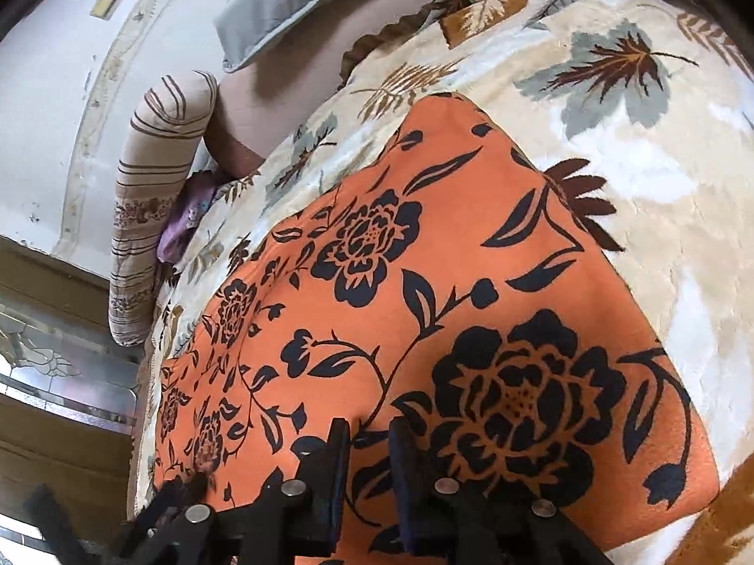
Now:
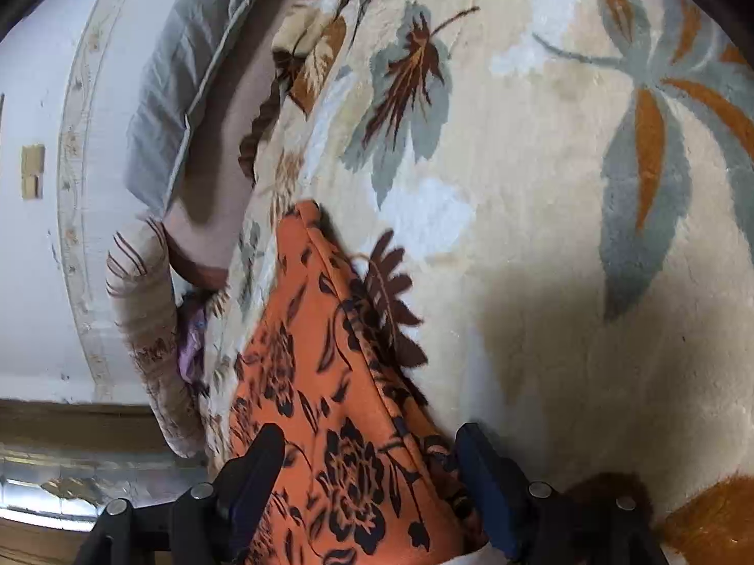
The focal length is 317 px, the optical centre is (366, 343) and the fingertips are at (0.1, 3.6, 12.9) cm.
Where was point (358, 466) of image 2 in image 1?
[544, 385]
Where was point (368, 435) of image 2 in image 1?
[597, 336]
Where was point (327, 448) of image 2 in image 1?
[450, 357]
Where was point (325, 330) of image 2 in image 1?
[520, 199]
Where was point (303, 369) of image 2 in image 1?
[437, 242]
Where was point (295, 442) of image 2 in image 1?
[356, 343]
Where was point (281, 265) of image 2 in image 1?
[399, 142]
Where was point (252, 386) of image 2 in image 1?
[278, 265]
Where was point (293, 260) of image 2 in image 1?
[449, 132]
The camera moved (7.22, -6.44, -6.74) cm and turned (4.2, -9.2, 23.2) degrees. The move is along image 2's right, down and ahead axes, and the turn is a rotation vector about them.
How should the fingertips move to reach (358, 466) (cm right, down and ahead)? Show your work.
Same point in image 1: (544, 385)
Lens distortion: large, but it mostly cancels out here
Without the rotation = (544, 385) rotated by (-4.2, 9.2, -23.2) degrees = (626, 321)
Disparity in x = 626 - 358 = 268 px
Pixels from centre = 626 - 366 = 260 px
Depth = (focal length * move right - pixels from centre * move ahead) / disparity = (317 * 7.22 - 260 * (-6.74)) / 268 = (2288.74 - (-1752.4)) / 268 = 4041.14 / 268 = 15.1 cm
Right of the camera: about -0.4 cm
Down from the camera: about 6.2 cm
From the fingertips = (right, down, depth) - fingertips = (-0.4, 6.2, 15.1) - (0.1, 3.6, 12.9) = (-0.5, 2.6, 2.2) cm
Between the fingers? no
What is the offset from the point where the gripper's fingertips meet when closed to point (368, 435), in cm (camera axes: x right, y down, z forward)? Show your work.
Same point in image 1: (597, 336)
Lens distortion: too large to triangulate
Estimated depth: about 13.4 cm
Right of the camera = (x - centre x) * depth / focal length = (368 - 366) * 13.4 / 317 = 0.1 cm
Down from the camera = (y - centre y) * depth / focal length = (435 - 343) * 13.4 / 317 = 3.9 cm
From the fingertips = (right, down, depth) - fingertips = (0.1, 3.9, 13.4) - (0.1, 3.6, 12.9) = (0.0, 0.3, 0.5) cm
Between the fingers? yes
